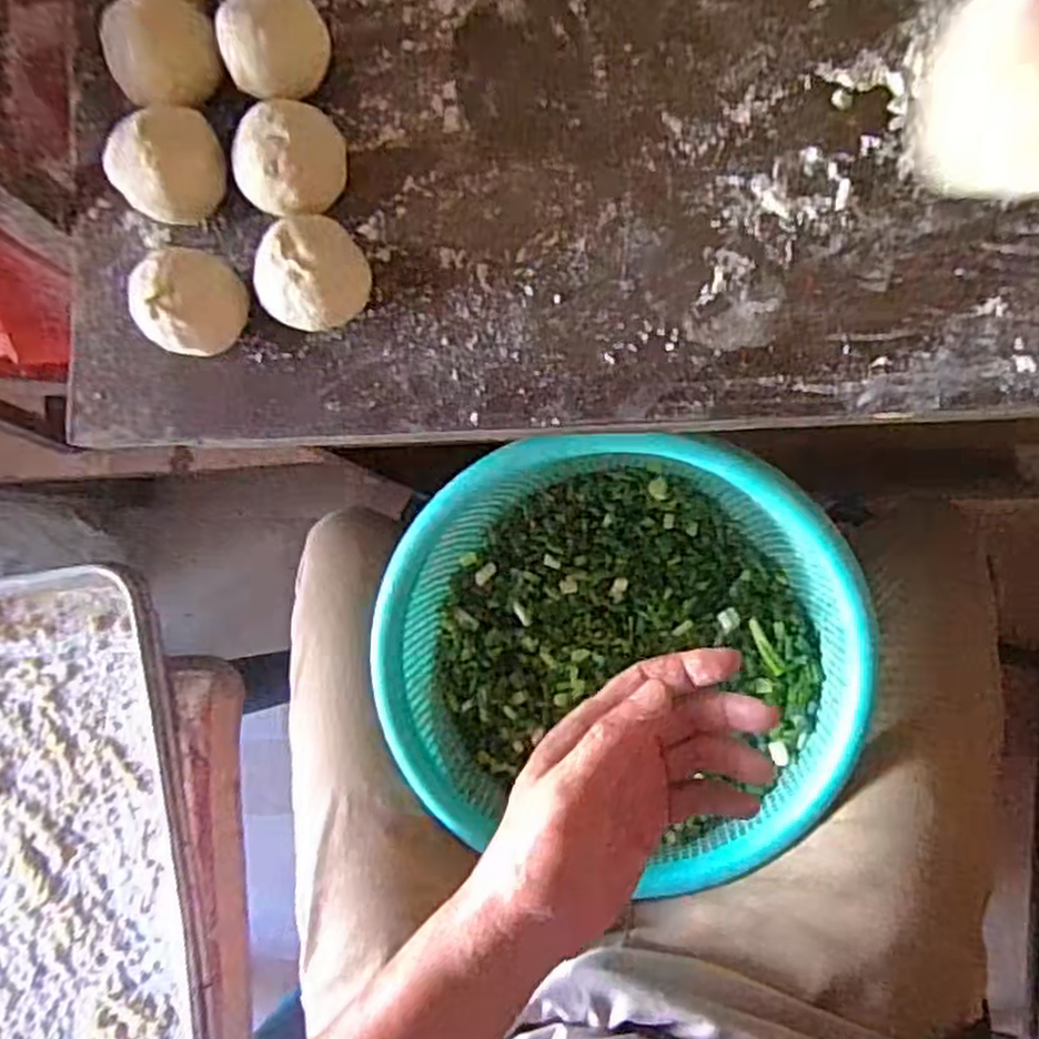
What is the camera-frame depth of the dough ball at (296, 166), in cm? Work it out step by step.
Edge pixels: (284, 99), (284, 217)
True span across the view ≈ 5.3 cm
Span in the image = 217 - 99 = 118 px
Focal length ≈ 800 px
Distance from the camera = focal length × true span / span in the image = 800 × 5.3 / 118 = 35.9 cm
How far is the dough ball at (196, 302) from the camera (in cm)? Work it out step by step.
Edge pixels: (126, 302), (250, 302)
True span across the view ≈ 5.7 cm
Span in the image = 250 - 126 = 124 px
Distance from the camera = focal length × true span / span in the image = 800 × 5.7 / 124 = 36.8 cm
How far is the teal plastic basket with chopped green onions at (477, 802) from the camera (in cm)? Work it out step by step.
Edge pixels: (367, 663), (879, 663)
True span across the view ≈ 33.0 cm
Span in the image = 879 - 367 = 512 px
Distance from the camera = focal length × true span / span in the image = 800 × 33.0 / 512 = 51.6 cm
